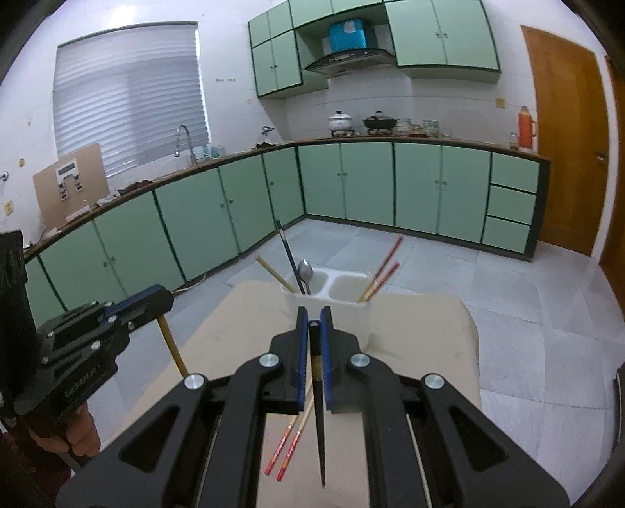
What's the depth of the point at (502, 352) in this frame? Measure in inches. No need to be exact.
30
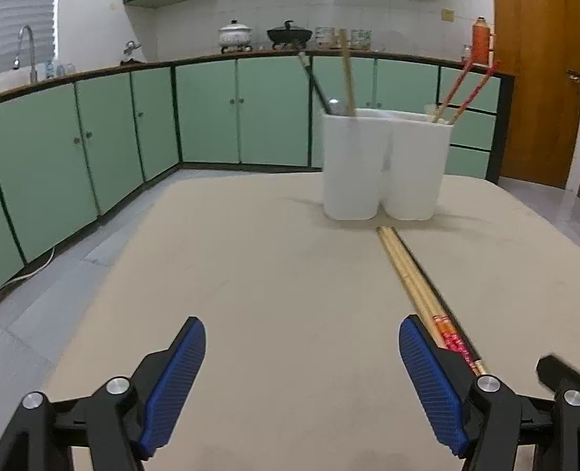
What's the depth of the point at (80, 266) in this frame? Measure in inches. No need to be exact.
45
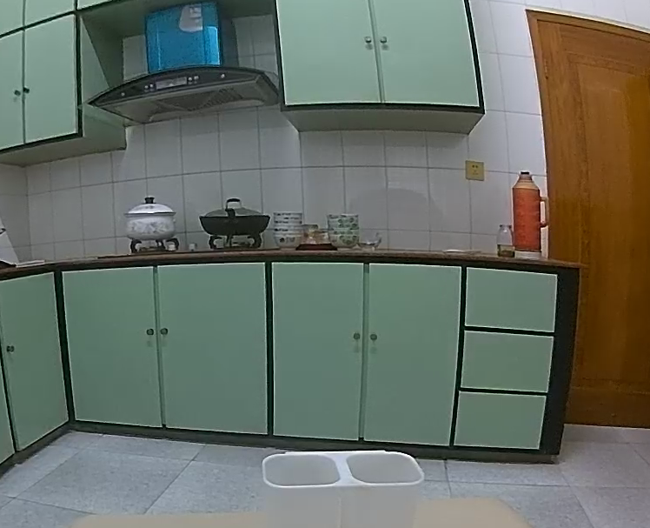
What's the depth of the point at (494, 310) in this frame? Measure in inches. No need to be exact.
75
